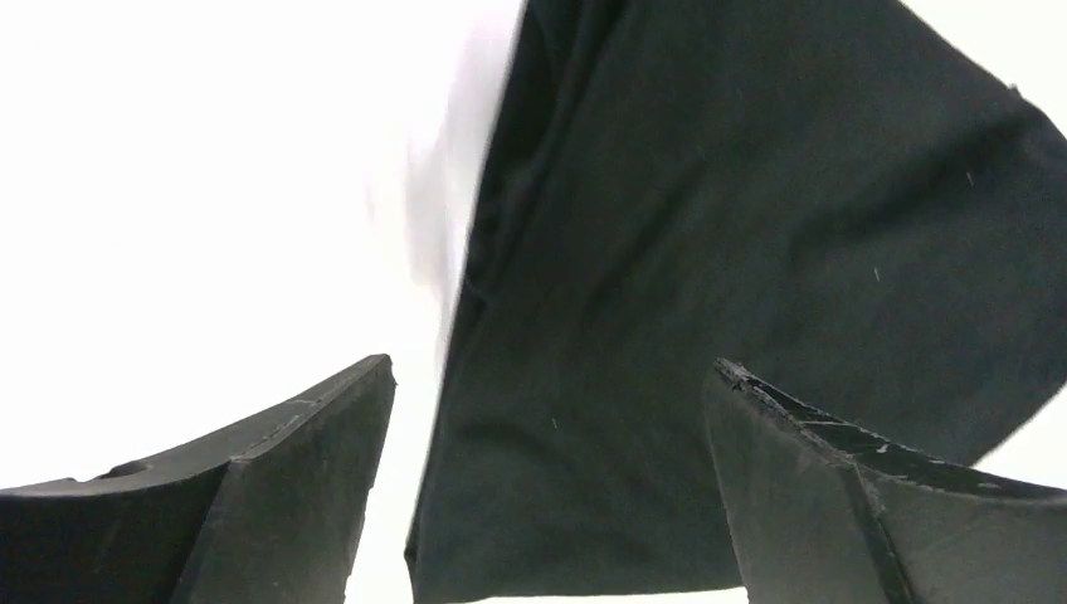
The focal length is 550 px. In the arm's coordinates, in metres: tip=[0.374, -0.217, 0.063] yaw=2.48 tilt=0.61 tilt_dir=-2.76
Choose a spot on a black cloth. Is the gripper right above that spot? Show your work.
Black cloth: at (705, 252)
Going straight down, the gripper lands at: (499, 315)
Error right in the image ~ 0.080 m
Error up in the image ~ 0.016 m
Image right, in the arm's axes = (cos(yaw), sin(yaw)) = (cos(2.48), sin(2.48)) = (-0.789, 0.614)
Image up, in the arm's axes = (-sin(yaw), cos(yaw)) = (-0.614, -0.789)
Move = error right * image right + error up * image up = 0.080 * (-0.789, 0.614) + 0.016 * (-0.614, -0.789) = (-0.073, 0.036) m
Goal = tip + move = (0.374, -0.217) + (-0.073, 0.036) = (0.301, -0.181) m
Distance to move = sqrt((-0.073)**2 + 0.036**2) = 0.081 m
Lined up (within 0.02 m)? 0.081 >= 0.02, so no
